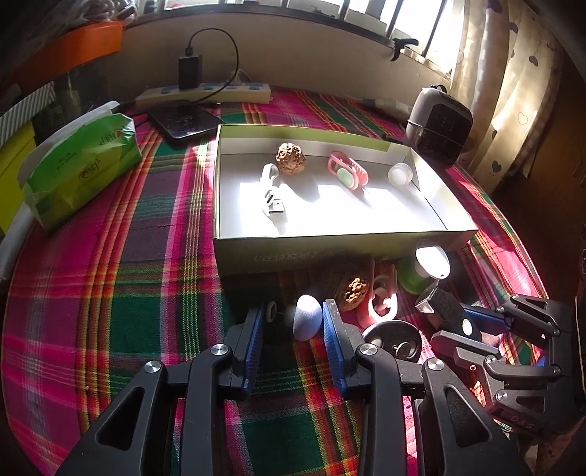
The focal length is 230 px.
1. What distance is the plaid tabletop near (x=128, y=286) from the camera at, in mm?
118 mm
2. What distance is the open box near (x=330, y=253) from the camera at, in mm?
136 mm
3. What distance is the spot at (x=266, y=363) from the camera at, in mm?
111 mm
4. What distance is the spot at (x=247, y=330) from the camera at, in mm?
91 mm
